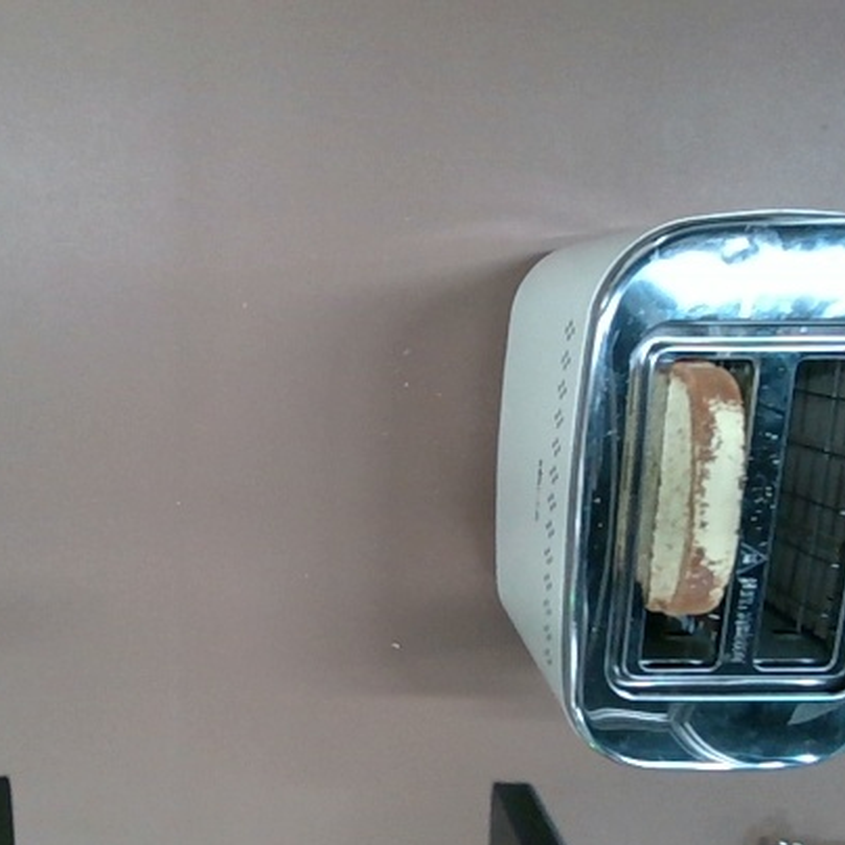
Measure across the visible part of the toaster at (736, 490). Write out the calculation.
True size ≈ 24.6 cm
Opposite edges: (736, 214), (736, 768)
Size in pixels = 768 - 214 = 554 px
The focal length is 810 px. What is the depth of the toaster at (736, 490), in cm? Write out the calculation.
Depth = focal length * true size / size in pixels = 810 * 24.6 / 554 = 36.0 cm
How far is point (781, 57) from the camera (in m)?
0.464
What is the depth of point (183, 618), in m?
0.549
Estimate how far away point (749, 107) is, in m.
0.470
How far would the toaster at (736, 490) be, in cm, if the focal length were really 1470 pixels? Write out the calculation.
Depth = focal length * true size / size in pixels = 1470 * 24.6 / 554 = 65.3 cm
